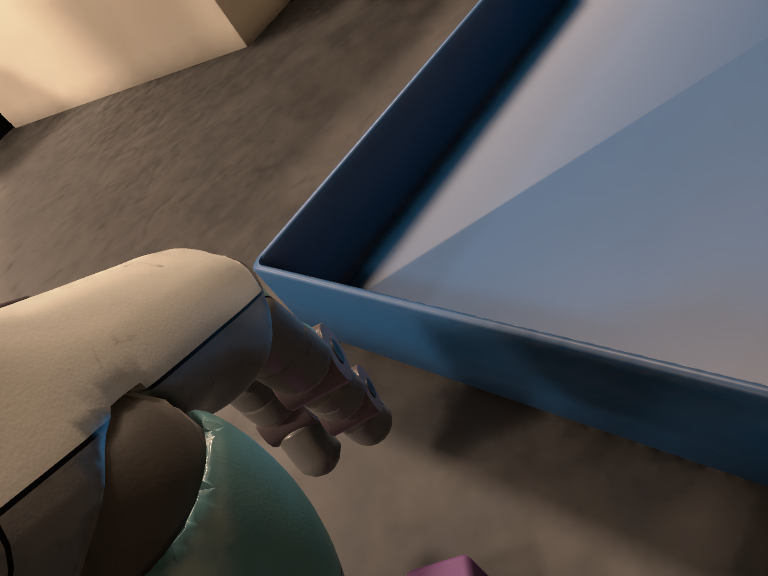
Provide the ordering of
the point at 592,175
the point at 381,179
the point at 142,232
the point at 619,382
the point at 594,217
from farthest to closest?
the point at 142,232
the point at 381,179
the point at 592,175
the point at 594,217
the point at 619,382

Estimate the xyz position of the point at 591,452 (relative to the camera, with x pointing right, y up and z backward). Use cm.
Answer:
(8.1, -6.5, -25.7)

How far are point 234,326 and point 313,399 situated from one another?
0.083 metres

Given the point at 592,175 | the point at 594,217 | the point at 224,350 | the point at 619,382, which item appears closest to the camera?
the point at 224,350

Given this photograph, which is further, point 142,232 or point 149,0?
point 149,0

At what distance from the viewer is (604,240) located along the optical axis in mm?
323

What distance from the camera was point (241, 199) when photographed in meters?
0.591

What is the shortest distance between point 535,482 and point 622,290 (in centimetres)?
9.7

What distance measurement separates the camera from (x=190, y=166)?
0.720 m

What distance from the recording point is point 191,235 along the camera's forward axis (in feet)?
1.945

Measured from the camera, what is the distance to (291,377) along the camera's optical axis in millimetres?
189

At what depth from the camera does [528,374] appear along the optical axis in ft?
0.840

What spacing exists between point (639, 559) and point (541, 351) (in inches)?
3.02

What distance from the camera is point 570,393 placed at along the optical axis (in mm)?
247

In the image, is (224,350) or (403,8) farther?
(403,8)

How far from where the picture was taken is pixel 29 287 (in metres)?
0.719

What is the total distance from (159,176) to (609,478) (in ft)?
2.102

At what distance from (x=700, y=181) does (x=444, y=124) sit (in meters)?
0.186

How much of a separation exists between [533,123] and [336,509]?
10.64 inches

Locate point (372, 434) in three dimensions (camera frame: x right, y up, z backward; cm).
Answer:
(-0.4, -5.4, -24.3)

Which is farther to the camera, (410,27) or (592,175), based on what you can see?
(410,27)

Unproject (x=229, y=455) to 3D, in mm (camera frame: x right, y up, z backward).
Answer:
(-23, -25, -97)

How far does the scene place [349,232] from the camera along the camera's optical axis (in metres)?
0.411
